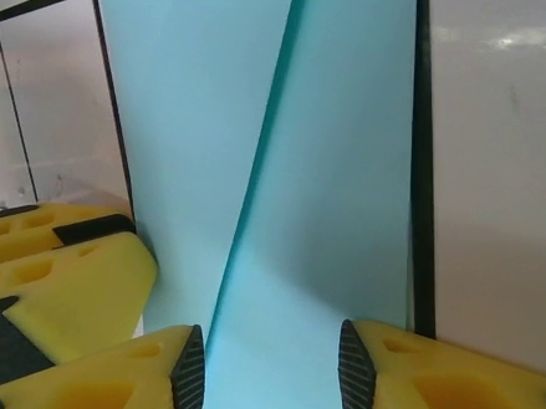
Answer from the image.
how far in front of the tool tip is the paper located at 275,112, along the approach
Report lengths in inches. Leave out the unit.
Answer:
1
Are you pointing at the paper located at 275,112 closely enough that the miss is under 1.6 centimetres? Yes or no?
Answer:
No.
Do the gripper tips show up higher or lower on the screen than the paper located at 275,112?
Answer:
Lower.
